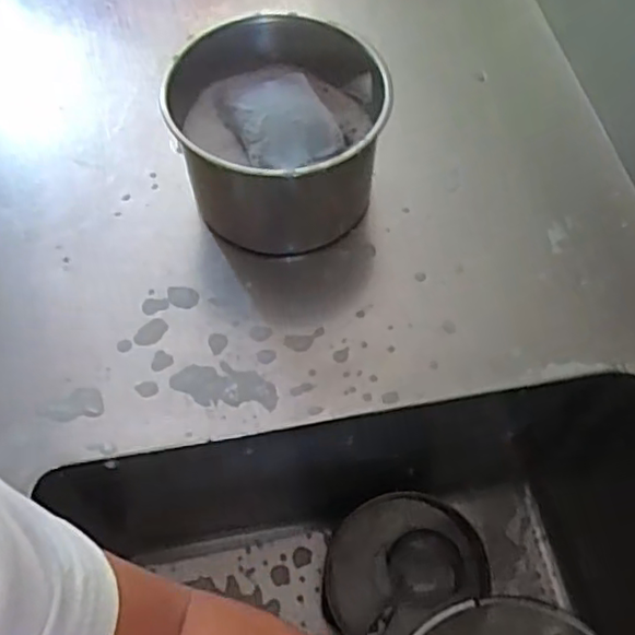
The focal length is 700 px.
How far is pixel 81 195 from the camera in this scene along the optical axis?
0.637 metres

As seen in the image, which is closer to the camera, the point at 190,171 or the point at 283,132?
the point at 283,132

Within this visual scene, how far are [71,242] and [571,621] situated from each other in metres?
0.563

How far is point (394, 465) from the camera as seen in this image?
2.185ft

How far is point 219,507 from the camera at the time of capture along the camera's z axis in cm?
69.2

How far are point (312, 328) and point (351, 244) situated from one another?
0.090 m

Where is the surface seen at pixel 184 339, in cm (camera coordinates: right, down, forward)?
(-10.7, 1.7, 56.1)

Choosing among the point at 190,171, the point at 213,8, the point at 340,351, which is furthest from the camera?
the point at 213,8

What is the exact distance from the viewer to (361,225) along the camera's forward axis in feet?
2.003

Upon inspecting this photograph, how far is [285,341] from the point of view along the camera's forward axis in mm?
566

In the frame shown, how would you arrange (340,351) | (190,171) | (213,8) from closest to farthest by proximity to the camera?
(340,351)
(190,171)
(213,8)

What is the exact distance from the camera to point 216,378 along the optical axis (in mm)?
545

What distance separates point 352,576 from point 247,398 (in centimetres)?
29.4

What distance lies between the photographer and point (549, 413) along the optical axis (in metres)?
0.598

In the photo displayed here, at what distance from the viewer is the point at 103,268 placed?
1.956ft

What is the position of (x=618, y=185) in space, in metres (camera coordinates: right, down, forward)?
(0.265, -0.117, 0.621)

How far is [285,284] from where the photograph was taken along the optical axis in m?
0.600

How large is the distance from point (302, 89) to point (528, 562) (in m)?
0.547

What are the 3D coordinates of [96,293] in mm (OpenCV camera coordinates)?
(-184, -20, 584)

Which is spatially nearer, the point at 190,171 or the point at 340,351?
the point at 340,351

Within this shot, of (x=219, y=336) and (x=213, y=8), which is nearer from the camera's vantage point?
(x=219, y=336)

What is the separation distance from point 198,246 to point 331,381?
0.172m

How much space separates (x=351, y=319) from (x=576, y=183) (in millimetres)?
247
